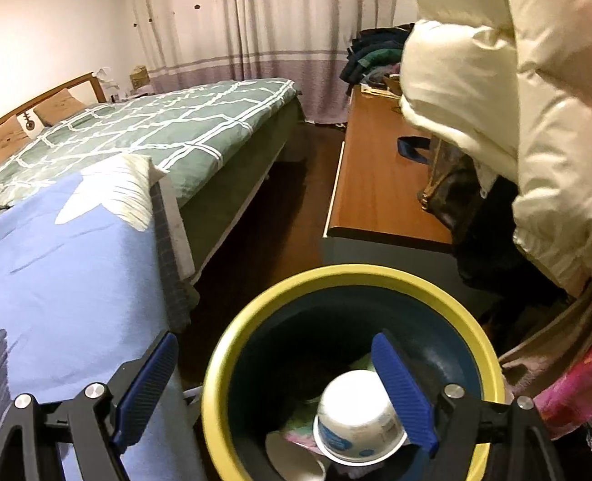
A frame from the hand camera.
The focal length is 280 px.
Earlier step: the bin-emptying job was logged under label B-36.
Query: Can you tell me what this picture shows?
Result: A gripper is held over a round bin with some discarded items inside, in a bedroom with beds, curtains and a low wooden surface.
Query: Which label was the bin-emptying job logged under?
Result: The job was logged under label B-36.
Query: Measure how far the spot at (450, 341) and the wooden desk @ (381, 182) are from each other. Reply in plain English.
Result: I'd say 1.6 ft.
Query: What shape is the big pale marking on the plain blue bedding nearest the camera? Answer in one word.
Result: Star
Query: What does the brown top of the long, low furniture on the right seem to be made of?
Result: Wood or wood veneer
